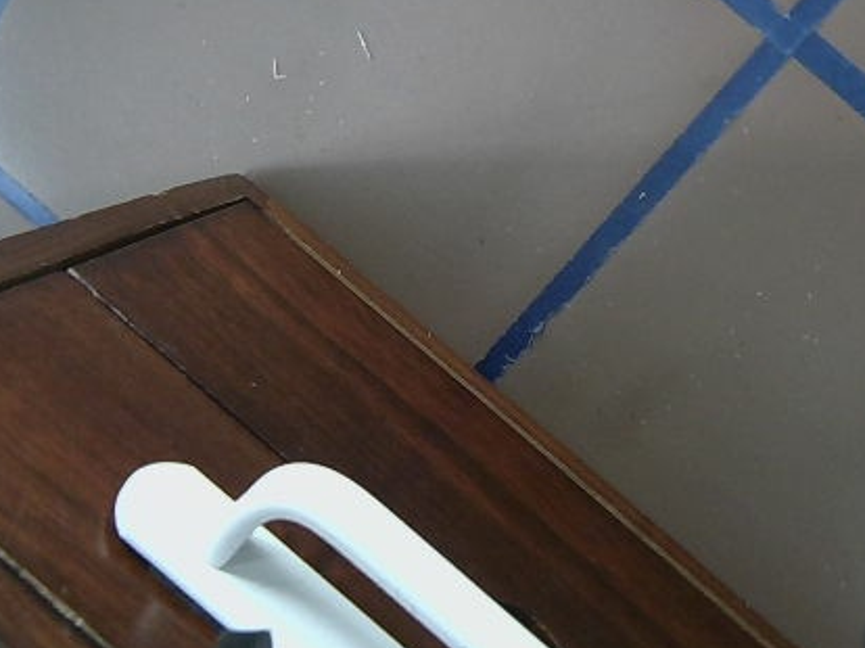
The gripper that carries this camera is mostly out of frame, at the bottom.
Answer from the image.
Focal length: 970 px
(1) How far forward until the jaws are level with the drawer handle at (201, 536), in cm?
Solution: 4.9 centimeters.
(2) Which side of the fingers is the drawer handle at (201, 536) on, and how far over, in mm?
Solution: Left by 75 millimeters.
